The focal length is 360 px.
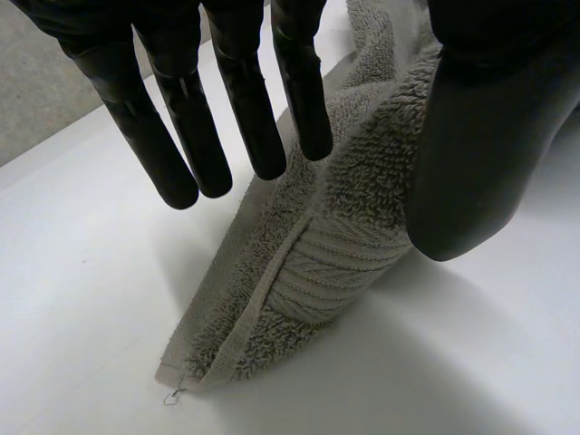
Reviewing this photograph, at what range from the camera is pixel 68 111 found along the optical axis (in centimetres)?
56.3

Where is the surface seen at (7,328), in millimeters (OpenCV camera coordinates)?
(-170, 65, 211)

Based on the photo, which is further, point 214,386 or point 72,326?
point 72,326

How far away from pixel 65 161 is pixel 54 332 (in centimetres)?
26.7

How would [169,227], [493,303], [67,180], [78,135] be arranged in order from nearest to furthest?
[493,303] → [169,227] → [67,180] → [78,135]

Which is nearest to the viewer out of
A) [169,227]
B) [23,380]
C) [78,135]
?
[23,380]

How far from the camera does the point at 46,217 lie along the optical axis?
1.001ft

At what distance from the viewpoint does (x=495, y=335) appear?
0.134m

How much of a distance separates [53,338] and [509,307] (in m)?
0.226

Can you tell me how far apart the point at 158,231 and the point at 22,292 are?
0.099m

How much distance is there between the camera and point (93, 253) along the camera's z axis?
0.240 metres

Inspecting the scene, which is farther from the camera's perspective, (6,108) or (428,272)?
(6,108)

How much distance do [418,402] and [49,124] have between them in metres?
0.645

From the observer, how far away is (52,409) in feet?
0.538

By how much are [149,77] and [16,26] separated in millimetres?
178

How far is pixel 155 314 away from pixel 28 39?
1.761 ft

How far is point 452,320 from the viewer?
5.59 inches

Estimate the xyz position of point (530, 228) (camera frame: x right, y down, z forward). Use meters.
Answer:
(0.109, 0.004, 0.161)

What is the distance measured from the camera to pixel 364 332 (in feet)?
0.484

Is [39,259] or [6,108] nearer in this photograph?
[39,259]

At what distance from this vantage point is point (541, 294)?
0.140m

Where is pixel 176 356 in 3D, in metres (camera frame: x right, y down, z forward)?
(-0.052, 0.062, 0.161)

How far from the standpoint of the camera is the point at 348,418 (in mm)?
128
